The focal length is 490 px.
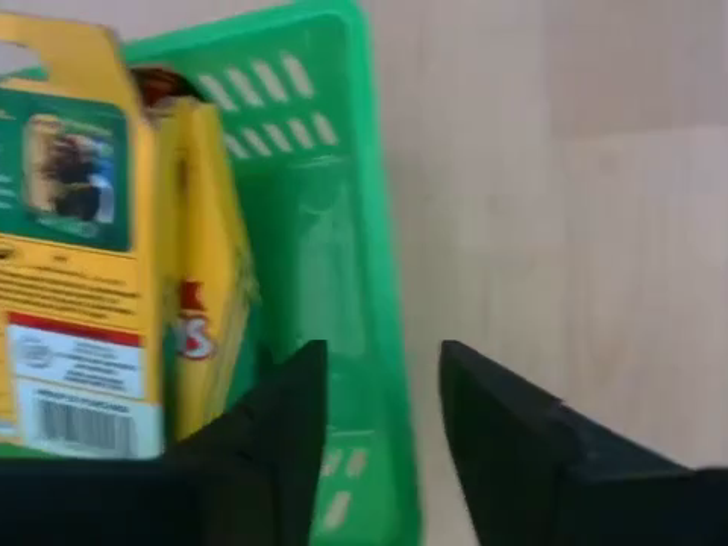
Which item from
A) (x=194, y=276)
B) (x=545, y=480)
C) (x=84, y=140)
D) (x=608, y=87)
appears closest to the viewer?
(x=545, y=480)

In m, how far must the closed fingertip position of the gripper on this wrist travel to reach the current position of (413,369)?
0.037

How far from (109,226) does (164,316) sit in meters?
0.025

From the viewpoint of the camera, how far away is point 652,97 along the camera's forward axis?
0.141 metres

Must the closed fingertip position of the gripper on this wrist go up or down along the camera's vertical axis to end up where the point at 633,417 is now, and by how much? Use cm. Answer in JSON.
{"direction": "down", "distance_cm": 1.8}

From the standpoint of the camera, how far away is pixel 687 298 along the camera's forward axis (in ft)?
0.440

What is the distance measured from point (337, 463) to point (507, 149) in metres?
0.104

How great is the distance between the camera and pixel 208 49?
0.338 ft

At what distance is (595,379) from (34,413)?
0.151 meters

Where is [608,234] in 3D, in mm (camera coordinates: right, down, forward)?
(67, -11, 139)

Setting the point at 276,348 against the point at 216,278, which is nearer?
the point at 216,278

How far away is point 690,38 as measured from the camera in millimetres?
141

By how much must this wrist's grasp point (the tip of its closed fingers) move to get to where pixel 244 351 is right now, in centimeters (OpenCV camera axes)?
(-3.7, 0.1, 2.4)

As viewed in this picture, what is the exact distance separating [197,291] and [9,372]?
0.055 metres

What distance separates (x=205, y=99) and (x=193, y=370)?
0.069 m

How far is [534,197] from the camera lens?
0.144 m

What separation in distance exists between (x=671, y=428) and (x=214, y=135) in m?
0.138

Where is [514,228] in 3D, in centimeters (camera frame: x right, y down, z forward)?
(4.3, -1.3, 14.4)

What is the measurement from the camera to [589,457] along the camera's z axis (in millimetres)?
61

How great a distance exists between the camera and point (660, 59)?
0.466 feet

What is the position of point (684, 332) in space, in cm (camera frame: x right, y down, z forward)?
(8.4, 1.6, 13.3)

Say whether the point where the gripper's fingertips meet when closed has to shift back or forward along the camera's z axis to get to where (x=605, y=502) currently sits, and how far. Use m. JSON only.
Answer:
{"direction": "back", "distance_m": 0.058}

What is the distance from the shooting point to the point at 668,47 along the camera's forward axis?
14.2cm

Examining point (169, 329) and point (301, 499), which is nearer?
point (301, 499)

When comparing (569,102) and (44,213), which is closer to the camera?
(44,213)

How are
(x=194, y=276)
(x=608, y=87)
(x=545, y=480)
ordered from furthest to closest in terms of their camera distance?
1. (x=608, y=87)
2. (x=194, y=276)
3. (x=545, y=480)

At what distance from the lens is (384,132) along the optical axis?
0.153 metres
